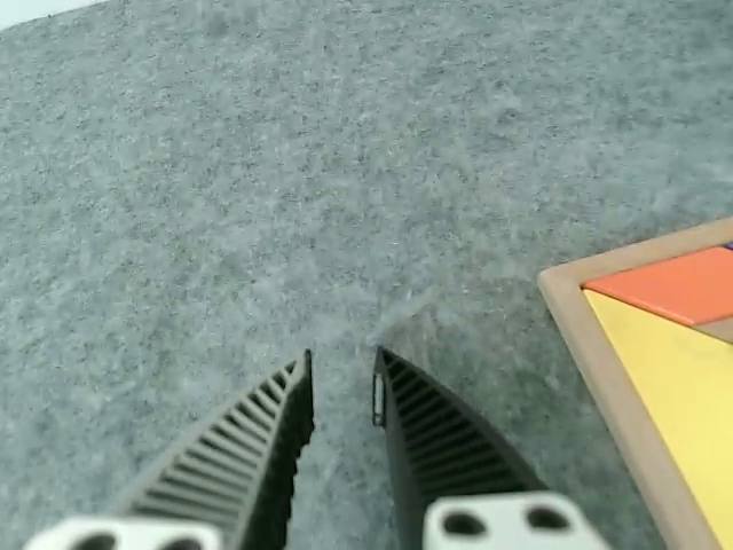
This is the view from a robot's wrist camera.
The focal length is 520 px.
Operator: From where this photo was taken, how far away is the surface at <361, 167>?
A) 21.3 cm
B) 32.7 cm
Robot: A) 21.3 cm
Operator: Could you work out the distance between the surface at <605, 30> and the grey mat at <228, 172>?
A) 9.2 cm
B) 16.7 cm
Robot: B) 16.7 cm
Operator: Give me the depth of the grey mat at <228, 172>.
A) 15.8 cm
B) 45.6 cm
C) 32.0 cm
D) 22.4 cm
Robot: D) 22.4 cm
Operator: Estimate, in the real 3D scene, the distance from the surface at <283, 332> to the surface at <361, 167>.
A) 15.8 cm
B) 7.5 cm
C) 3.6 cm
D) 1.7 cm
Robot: B) 7.5 cm
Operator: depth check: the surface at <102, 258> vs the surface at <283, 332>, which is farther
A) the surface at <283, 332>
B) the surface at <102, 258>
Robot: B) the surface at <102, 258>
